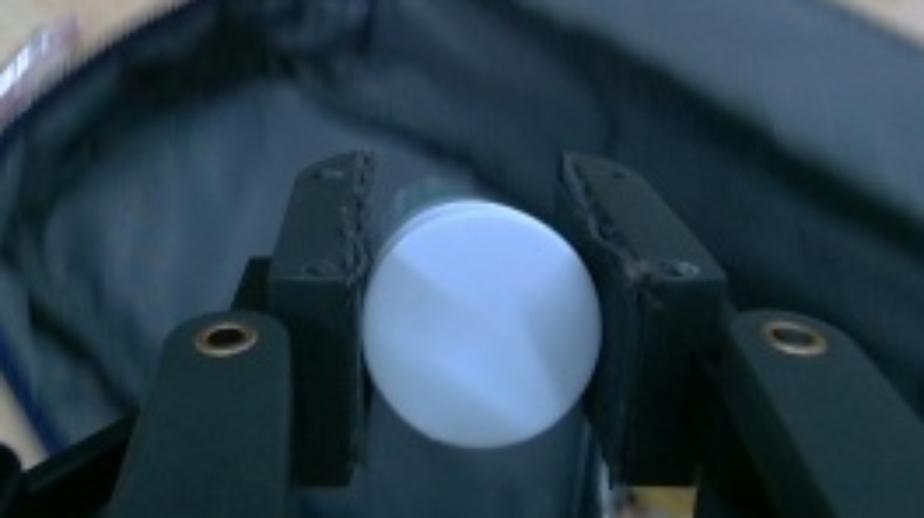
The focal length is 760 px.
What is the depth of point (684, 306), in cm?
7.4
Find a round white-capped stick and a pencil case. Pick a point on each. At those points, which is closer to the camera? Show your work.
Round white-capped stick: pixel (481, 299), depth ≈ 8.5 cm
Pencil case: pixel (540, 26), depth ≈ 16.8 cm
Comparison: 8.5 < 16.8
Answer: round white-capped stick
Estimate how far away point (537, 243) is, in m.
0.087
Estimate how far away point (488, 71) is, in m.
0.182
